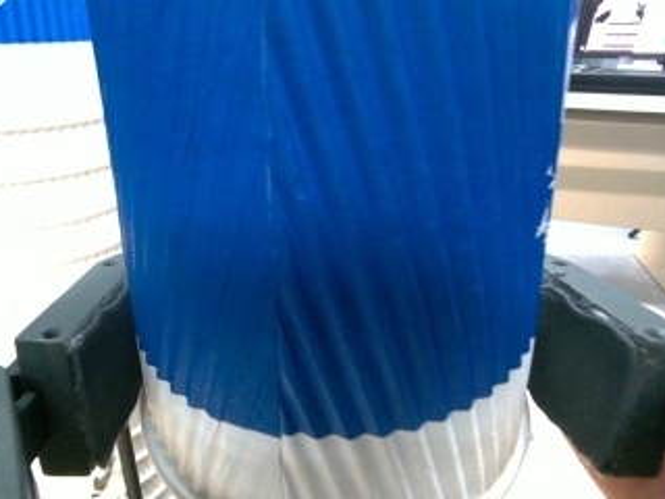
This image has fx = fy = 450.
[INFO] camera depth of point <584, 154>: 142.4 cm
[INFO] sensor-to-point <52, 194> distance: 14.0 cm
[INFO] direct distance point <11, 34>–point <661, 290>: 217.7 cm
[INFO] depth reading for point <59, 240>: 14.6 cm
[INFO] camera depth of point <661, 290>: 182.5 cm
[INFO] farther object (point <593, 154> | point <21, 28>): Point <593, 154>
